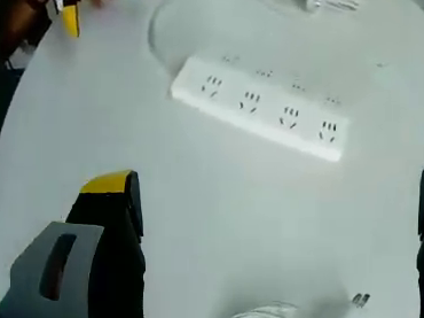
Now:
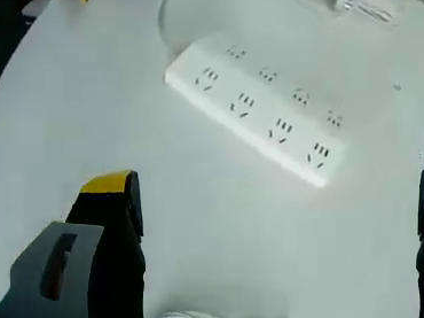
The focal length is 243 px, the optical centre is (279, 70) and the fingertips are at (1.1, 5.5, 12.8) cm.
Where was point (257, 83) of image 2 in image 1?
[257, 80]
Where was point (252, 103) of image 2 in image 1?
[258, 99]
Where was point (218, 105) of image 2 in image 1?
[227, 106]
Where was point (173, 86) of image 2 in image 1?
[181, 98]
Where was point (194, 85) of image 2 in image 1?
[201, 93]
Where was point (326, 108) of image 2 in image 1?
[323, 91]
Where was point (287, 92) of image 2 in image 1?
[286, 83]
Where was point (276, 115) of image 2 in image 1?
[282, 104]
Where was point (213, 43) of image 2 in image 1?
[209, 53]
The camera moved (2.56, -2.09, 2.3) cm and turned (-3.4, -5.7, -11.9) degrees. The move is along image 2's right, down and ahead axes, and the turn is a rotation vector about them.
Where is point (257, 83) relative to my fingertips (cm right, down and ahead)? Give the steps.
Match in image 1: (257, 80)
Lens distortion: small
With the camera's turn undone = (257, 80) rotated by (3.4, 5.7, 11.9) degrees = (281, 63)
Parallax in x = 281 - 257 = 24 px
Pixels from centre = 281 - 279 = 2 px
Depth = (focal length * move right - pixels from centre * move ahead) / parallax = (243 * 2.56 - 2 * 2.3) / 24 = (622.08 - 4.6) / 24 = 617.48 / 24 = 25.7 cm
Right of the camera = (x - centre x) * depth / focal length = (257 - 279) * 25.7 / 243 = -2.3 cm
Down from the camera = (y - centre y) * depth / focal length = (83 - 70) * 25.7 / 243 = 1.4 cm
From the fingertips = (right, down, depth) - fingertips = (-2.3, 1.4, 25.7) - (1.1, 5.5, 12.8) = (-3.4, -4.1, 12.9) cm
Would the fingertips close on that exact spot? no
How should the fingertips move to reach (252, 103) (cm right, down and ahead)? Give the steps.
Match in image 1: (258, 99)
Lens distortion: small
With the camera's turn undone = (258, 99) rotated by (3.4, 5.7, 11.9) degrees = (278, 82)
Parallax in x = 278 - 252 = 26 px
Pixels from centre = 278 - 279 = -1 px
Depth = (focal length * move right - pixels from centre * move ahead) / parallax = (243 * 2.56 - (-1) * 2.3) / 26 = (622.08 - (-2.3)) / 26 = 624.38 / 26 = 24.0 cm
Right of the camera = (x - centre x) * depth / focal length = (252 - 279) * 24.0 / 243 = -2.7 cm
Down from the camera = (y - centre y) * depth / focal length = (103 - 70) * 24.0 / 243 = 3.3 cm
From the fingertips = (right, down, depth) - fingertips = (-2.7, 3.3, 24.0) - (1.1, 5.5, 12.8) = (-3.8, -2.2, 11.2) cm
Would the fingertips close on that exact spot? no
